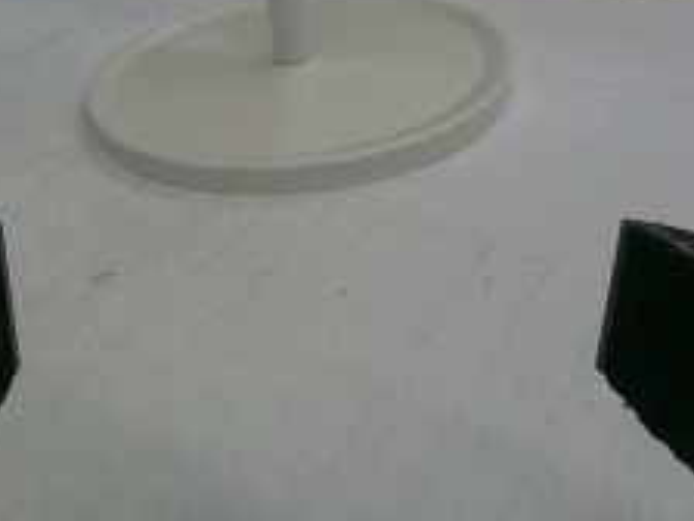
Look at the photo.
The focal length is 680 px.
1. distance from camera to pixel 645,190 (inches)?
9.9
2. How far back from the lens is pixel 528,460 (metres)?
0.168
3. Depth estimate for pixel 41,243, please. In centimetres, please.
24.0
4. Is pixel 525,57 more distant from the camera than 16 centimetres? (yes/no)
Yes.
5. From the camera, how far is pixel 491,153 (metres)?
0.275
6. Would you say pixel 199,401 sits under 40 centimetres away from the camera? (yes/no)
Yes.
